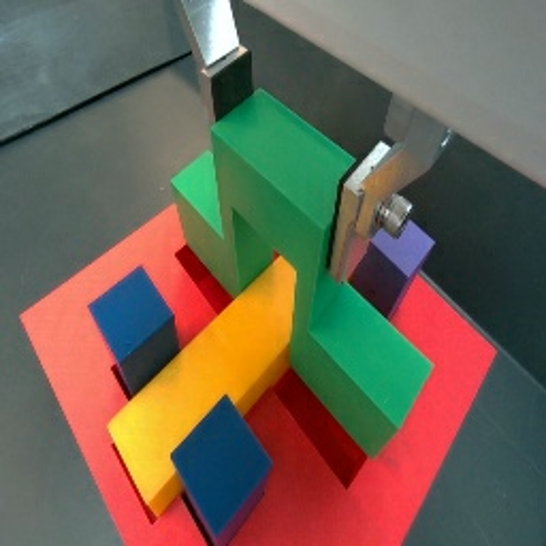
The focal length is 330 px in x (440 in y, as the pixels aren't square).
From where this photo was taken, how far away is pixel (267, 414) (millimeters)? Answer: around 198 mm
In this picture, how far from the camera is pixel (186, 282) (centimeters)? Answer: around 23 cm
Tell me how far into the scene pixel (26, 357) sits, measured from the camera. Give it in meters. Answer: around 0.26 m
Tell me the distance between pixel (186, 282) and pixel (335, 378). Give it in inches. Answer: around 5 in
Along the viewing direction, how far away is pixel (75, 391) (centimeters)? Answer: around 19 cm
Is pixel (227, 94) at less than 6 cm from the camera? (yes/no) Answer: no
